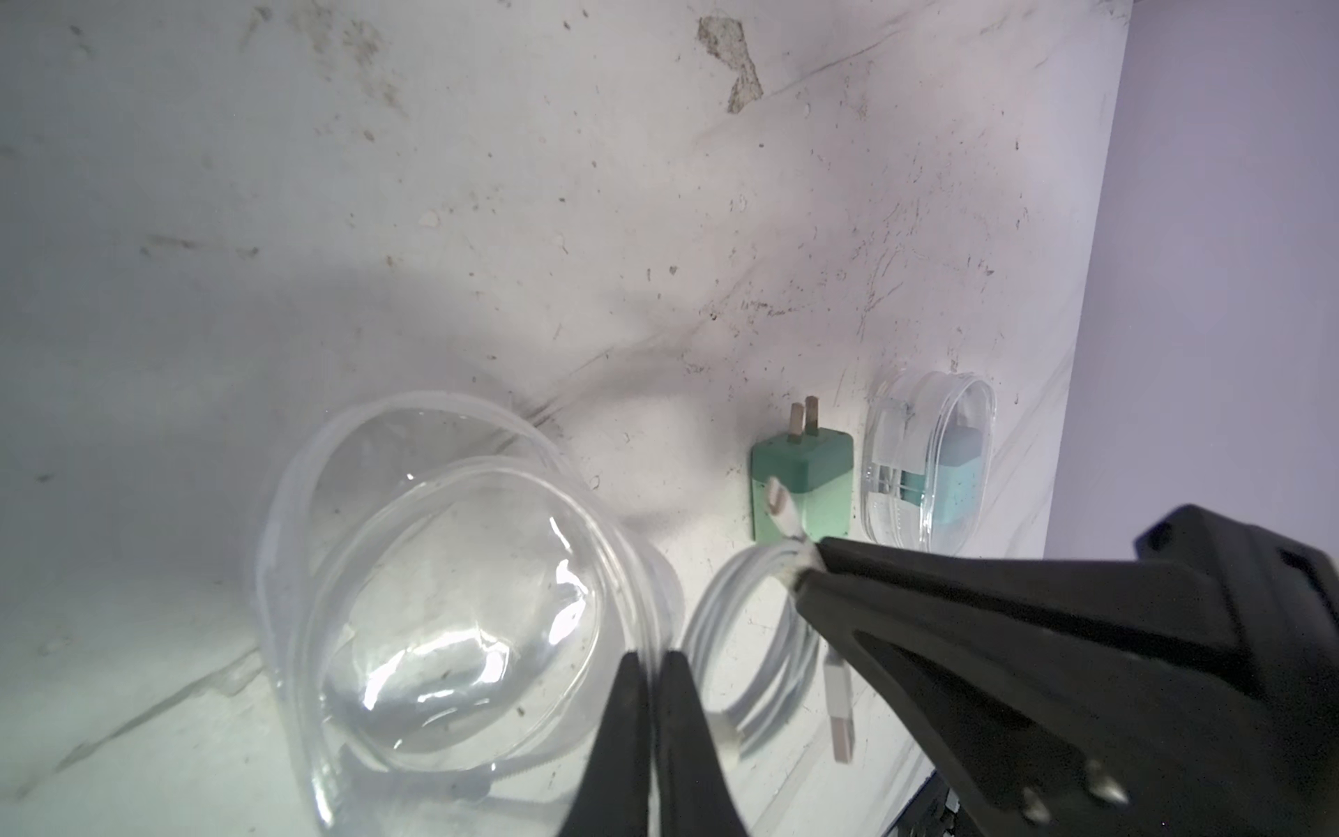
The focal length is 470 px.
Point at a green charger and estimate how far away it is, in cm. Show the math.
Pixel: (806, 455)
Edges: (749, 471), (852, 467)
Size in pixels = √((852 − 749)² + (471 − 467)²) = 103 px
True size ≈ 4.5 cm
Depth = focal length × true size ÷ size in pixels = 470 × 4.5 ÷ 103 = 20.5 cm
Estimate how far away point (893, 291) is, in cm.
26.1
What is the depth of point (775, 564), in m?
0.122
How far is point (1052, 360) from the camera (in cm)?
48.2
